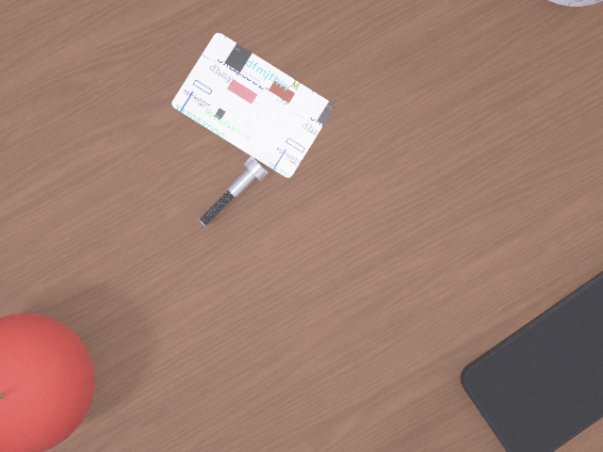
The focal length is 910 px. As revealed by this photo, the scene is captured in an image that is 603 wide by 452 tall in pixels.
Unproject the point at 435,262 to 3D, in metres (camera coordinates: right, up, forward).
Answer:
(0.083, -0.022, 0.562)

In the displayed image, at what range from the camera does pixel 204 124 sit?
1.833ft

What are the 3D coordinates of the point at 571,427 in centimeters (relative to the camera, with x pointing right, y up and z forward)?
(16.6, -12.4, 55.5)

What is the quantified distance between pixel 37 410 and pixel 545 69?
361 mm

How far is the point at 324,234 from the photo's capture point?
561 millimetres

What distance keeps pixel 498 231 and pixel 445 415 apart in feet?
0.391

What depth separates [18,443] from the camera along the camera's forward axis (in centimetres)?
49.1

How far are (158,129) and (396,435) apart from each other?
9.38 inches

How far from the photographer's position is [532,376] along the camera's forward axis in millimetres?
554

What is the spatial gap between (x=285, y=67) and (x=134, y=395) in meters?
0.221

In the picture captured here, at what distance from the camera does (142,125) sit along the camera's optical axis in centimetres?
55.9

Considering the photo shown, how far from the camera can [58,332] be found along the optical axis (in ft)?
1.666

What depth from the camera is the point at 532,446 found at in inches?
21.81

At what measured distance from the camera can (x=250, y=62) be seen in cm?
56.0

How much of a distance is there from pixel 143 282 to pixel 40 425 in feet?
0.356

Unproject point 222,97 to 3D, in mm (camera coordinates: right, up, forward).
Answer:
(-48, 79, 559)

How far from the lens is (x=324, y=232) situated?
1.839 feet
